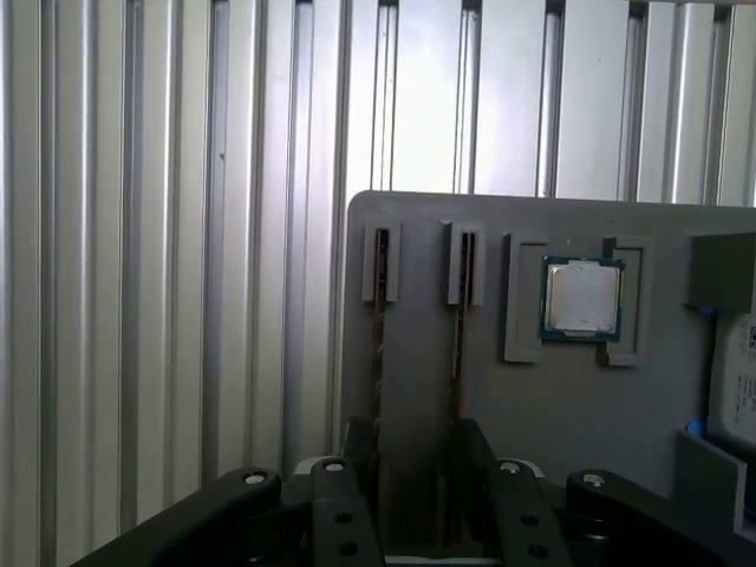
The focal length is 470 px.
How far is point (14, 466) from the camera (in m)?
0.228
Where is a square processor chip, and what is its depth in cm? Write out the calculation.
Pixel: (581, 288)
Edges: (579, 340), (583, 258)
Size in pixels = sqrt((583 - 579)^2 + (340 - 258)^2) = 82 px
Real size: about 3.6 cm
Depth = focal length * real size / size in pixels = 470 * 3.6 / 82 = 20.6 cm
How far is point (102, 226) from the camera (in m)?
0.222
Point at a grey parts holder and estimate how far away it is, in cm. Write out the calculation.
Pixel: (562, 406)
Edges: (343, 367), (705, 379)
Size in pixels = sqrt((705 - 343)^2 + (379 - 367)^2) = 362 px
Real size: about 17.1 cm
Depth = focal length * real size / size in pixels = 470 * 17.1 / 362 = 22.2 cm
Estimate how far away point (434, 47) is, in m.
0.218
